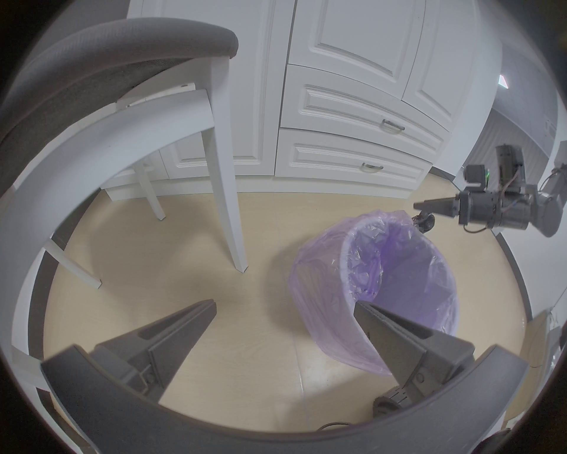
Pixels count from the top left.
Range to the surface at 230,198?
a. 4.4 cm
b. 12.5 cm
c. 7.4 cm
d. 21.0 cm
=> d. 21.0 cm
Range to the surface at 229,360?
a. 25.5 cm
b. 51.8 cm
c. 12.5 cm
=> a. 25.5 cm
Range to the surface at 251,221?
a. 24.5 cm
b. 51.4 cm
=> b. 51.4 cm
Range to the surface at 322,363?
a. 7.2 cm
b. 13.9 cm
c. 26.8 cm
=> c. 26.8 cm
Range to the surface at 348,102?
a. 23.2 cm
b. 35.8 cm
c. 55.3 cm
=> b. 35.8 cm
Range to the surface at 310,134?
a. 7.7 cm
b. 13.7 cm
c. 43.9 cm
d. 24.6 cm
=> c. 43.9 cm
